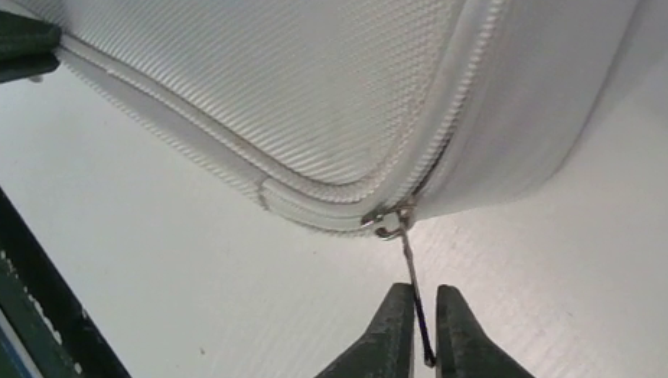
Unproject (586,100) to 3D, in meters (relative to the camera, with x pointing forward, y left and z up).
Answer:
(0.185, -0.078, 0.028)

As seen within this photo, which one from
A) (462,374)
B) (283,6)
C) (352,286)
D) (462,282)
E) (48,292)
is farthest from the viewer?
(48,292)

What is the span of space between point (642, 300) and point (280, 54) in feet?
0.445

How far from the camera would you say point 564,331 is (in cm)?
20.7

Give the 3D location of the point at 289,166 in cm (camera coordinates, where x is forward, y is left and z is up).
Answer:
(16.2, 1.1, 0.5)

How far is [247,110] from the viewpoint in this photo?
16.7 centimetres

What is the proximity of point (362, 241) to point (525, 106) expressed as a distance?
0.406ft

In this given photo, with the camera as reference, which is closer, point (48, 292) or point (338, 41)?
point (338, 41)

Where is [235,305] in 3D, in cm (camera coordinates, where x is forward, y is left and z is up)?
(32.4, 4.9, -5.9)

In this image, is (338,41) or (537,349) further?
(537,349)

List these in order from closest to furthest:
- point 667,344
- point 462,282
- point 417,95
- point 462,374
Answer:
point 462,374
point 417,95
point 667,344
point 462,282

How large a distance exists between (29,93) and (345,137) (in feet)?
1.156

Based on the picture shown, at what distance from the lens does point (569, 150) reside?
19.7cm

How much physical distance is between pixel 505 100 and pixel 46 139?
361mm

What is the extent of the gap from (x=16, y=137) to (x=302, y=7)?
0.366 meters

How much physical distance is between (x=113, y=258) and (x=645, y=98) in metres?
0.320

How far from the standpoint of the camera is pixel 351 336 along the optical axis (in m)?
0.274

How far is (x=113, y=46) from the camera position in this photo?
213mm

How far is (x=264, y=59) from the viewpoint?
0.529ft

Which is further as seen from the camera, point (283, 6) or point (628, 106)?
point (628, 106)

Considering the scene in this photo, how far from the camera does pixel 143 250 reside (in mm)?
374

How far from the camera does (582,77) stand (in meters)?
0.173

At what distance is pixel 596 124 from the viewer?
0.193 m
